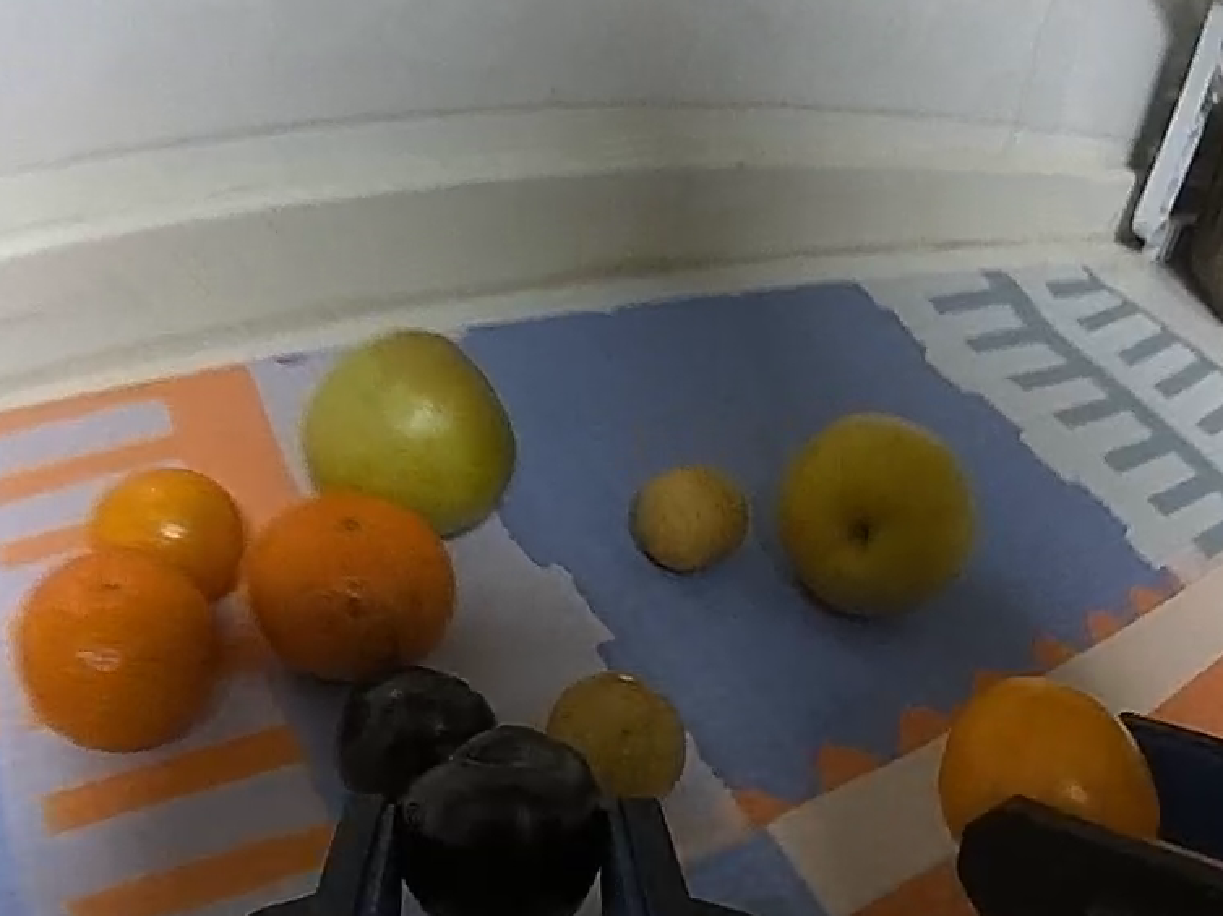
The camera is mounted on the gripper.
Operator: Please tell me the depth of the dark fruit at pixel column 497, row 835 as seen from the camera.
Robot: 11.5 centimeters
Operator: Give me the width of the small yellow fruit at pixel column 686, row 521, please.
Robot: 2.9 centimeters
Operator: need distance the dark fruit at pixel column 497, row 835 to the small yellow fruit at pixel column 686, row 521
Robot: 13.1 centimeters
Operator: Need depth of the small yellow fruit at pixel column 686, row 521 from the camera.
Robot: 23.1 centimeters
